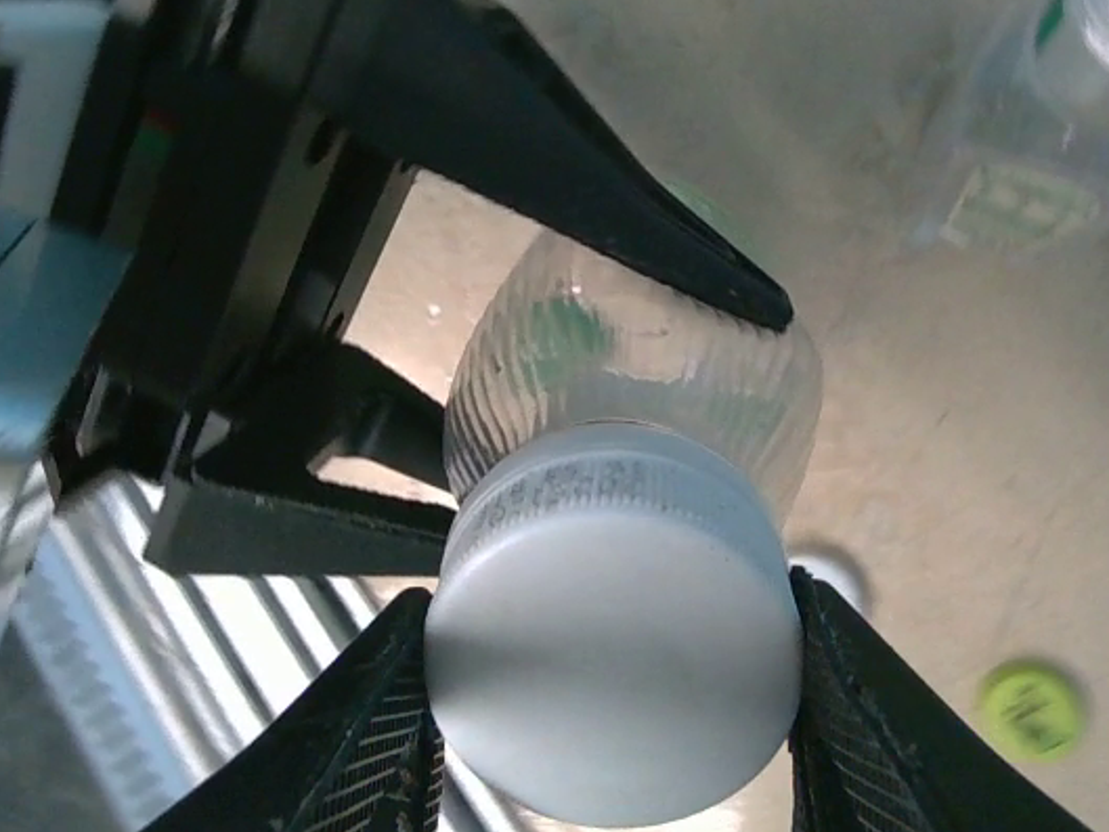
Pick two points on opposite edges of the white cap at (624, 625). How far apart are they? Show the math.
Real size ≈ 3.6 cm
Edges: (428, 625), (797, 625)
Apparent size = 797 - 428 = 369 px
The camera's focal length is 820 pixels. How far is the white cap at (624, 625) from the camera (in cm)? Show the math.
Depth = focal length · real size / apparent size = 820 · 3.6 / 369 = 8.0 cm
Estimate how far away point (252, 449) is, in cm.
13.4
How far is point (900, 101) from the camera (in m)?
0.301
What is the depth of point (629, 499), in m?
0.080
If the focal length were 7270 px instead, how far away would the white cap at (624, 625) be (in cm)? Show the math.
Depth = focal length · real size / apparent size = 7270 · 3.6 / 369 = 70.9 cm
